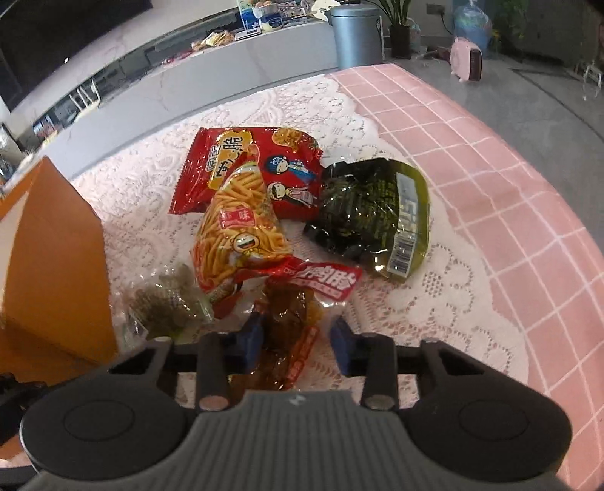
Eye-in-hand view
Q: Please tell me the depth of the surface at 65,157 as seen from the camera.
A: 1.230 metres
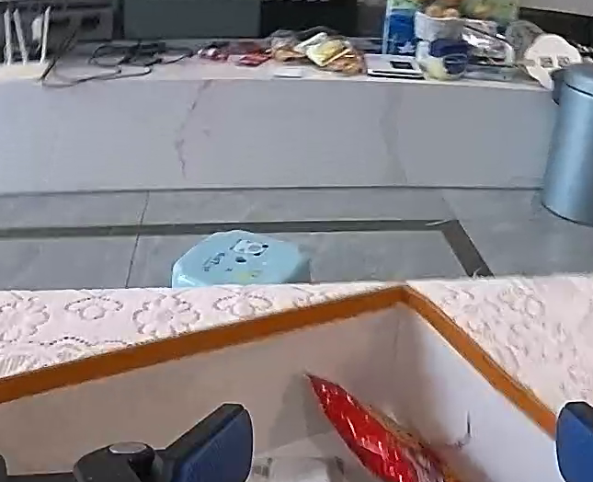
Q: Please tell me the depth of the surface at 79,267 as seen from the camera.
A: 1.448 metres
